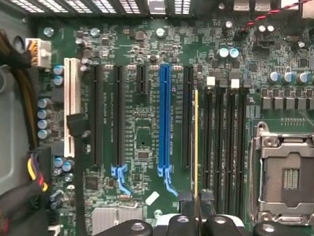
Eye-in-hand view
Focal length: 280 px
The distance between the lens and the spot at (151, 162) is 0.256 m.
Going straight from the processor socket near (292, 177) to the spot at (58, 48) covers 0.244 m.
The camera is separated from the processor socket near (292, 177) by 0.245 m.
The distance from the camera to the spot at (179, 134) is 0.252 m.
The camera depth at the spot at (225, 132) is 0.247 m.
